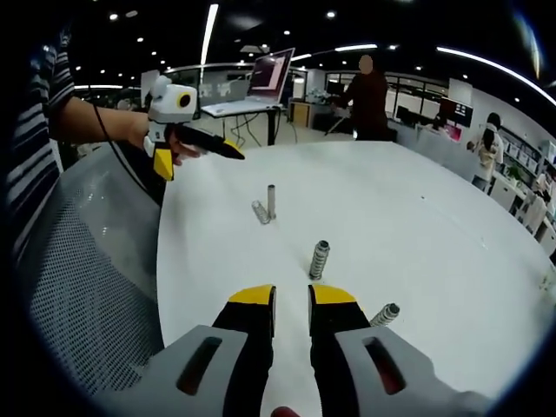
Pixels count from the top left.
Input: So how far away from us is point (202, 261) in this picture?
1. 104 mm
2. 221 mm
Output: 2.
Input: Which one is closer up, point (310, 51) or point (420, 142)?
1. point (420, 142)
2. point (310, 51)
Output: 1.
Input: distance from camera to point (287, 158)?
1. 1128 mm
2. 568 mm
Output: 2.
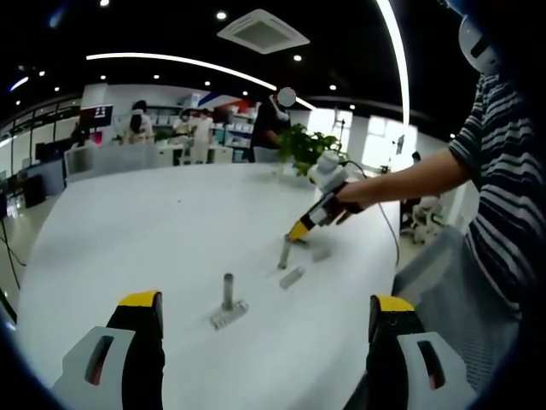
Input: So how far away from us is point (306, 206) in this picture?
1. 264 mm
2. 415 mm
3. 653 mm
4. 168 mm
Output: 3.
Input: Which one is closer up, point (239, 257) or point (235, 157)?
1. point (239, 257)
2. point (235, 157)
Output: 1.
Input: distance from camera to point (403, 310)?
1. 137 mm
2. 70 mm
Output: 2.
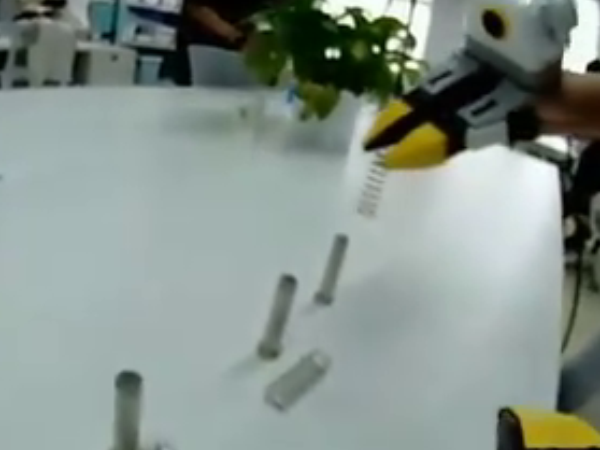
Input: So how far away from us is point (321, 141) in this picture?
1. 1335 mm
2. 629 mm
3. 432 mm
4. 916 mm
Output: 4.
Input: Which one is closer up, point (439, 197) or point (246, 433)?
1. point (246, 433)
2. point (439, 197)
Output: 1.
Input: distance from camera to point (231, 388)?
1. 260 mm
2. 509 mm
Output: 1.
